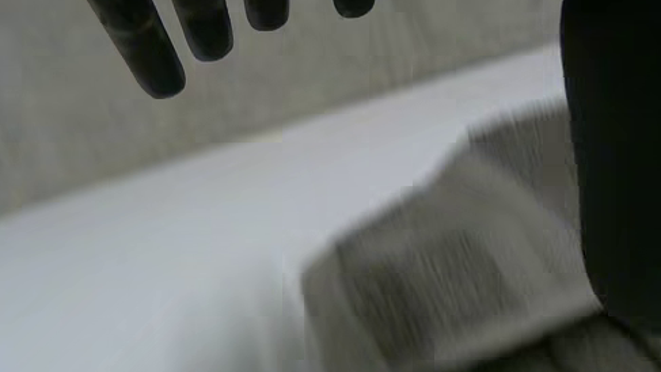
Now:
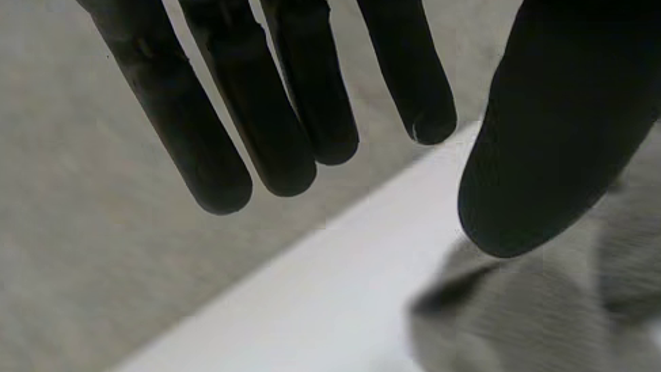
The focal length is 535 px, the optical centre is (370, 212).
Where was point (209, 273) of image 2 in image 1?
[193, 128]
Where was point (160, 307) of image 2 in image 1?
[137, 147]
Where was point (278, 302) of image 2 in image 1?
[250, 171]
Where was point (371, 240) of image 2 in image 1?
[355, 139]
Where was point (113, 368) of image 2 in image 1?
[79, 192]
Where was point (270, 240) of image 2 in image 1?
[260, 114]
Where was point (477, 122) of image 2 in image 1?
[497, 57]
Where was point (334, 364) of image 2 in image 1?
[281, 238]
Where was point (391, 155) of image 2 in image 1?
[402, 64]
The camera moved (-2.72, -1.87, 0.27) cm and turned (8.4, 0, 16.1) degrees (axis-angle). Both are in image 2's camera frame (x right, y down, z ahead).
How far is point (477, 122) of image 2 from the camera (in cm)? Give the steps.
Same point in image 1: (497, 57)
Lens distortion: small
Without the rotation = (497, 57) rotated by (-8.4, 0, -16.1) degrees = (457, 110)
Shift in x = 457 - 477 = -20 px
Pixels from centre = 457 - 370 = 87 px
Depth = (focal length · move right - pixels from centre · move ahead) / shift = (535 · (-2.72) - 87 · 0.27) / (-20) = (-1455.2 - 23.49) / (-20) = -1478.69 / (-20) = 73.9 cm
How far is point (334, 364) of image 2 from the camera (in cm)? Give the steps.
Same point in image 1: (281, 238)
Lens distortion: small
Without the rotation = (281, 238) rotated by (-8.4, 0, -16.1) degrees = (301, 341)
Shift in x = 301 - 334 = -33 px
Pixels from centre = 301 - 370 = -69 px
Depth = (focal length · move right - pixels from centre · move ahead) / shift = (535 · (-2.72) - (-69) · 0.27) / (-33) = (-1455.2 - (-18.63)) / (-33) = -1436.57 / (-33) = 43.5 cm
